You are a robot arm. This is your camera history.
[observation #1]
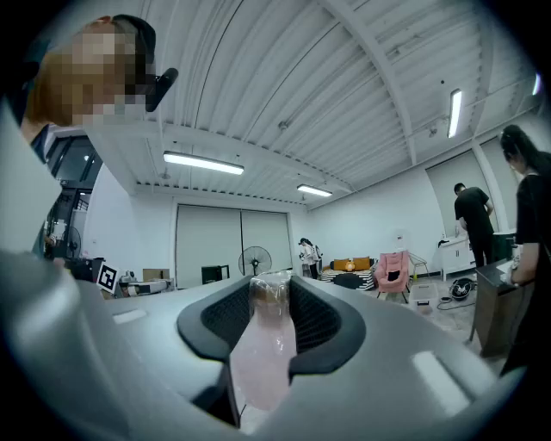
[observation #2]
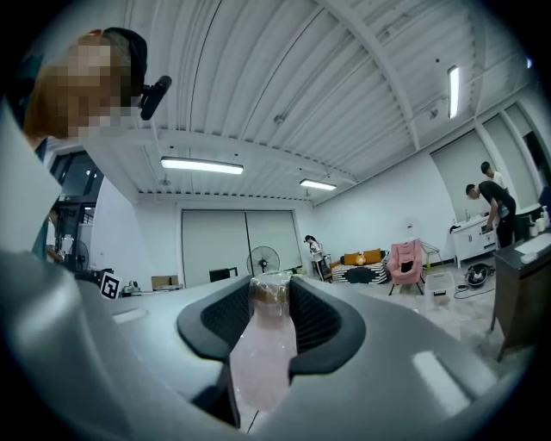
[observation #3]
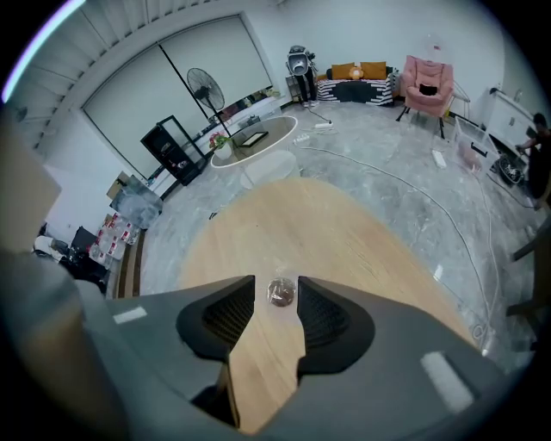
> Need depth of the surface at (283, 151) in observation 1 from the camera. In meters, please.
Approximately 2.14 m.
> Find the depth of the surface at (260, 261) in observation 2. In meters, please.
Depth: 3.02 m.
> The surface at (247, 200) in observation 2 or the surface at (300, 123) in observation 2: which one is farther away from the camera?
The farther one is the surface at (247, 200) in observation 2.
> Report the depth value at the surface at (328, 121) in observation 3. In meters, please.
Around 1.51 m.
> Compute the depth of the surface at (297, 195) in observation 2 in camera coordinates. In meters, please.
4.34 m or so.
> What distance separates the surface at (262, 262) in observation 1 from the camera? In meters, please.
Roughly 3.10 m.
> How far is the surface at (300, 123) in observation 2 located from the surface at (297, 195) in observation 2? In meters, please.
The distance is about 2.81 m.
